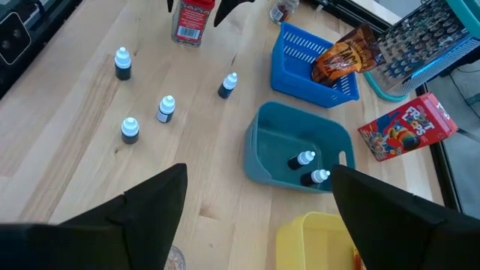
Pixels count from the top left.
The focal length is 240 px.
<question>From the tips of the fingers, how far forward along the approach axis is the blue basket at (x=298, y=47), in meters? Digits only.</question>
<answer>0.384</answer>
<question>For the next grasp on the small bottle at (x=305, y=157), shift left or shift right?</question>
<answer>right</answer>
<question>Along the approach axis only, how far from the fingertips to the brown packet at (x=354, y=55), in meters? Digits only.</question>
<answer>0.334</answer>
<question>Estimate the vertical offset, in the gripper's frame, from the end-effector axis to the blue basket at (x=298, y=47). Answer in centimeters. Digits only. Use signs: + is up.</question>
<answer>4.6</answer>
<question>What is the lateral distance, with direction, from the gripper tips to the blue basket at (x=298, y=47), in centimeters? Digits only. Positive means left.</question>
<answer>-10.1</answer>
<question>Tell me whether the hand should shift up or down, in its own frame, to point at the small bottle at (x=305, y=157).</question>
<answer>down</answer>
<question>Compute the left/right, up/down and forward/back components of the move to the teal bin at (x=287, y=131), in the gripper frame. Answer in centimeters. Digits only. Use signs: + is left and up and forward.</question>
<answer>[-6.5, -7.4, 25.9]</answer>
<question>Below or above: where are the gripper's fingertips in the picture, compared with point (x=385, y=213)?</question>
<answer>above</answer>
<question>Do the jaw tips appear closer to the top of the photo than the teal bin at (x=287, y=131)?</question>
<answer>no</answer>
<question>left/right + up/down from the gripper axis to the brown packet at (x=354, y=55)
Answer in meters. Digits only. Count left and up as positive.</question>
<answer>[-0.184, 0.034]</answer>
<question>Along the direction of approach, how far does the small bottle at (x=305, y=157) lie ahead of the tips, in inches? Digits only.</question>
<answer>8.1</answer>
